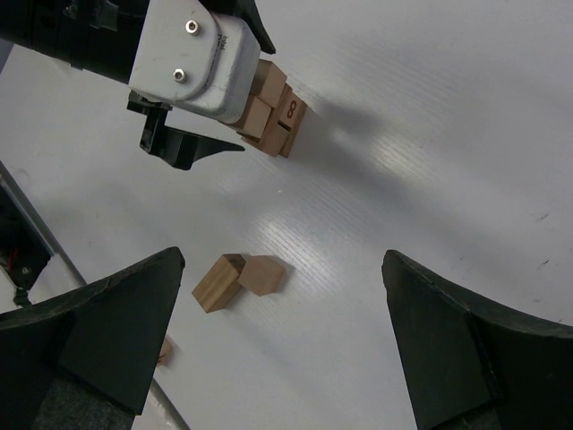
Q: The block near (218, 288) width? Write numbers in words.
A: Four centimetres
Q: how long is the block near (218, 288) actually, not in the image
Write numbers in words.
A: Seven centimetres
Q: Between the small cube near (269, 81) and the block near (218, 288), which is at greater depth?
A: The block
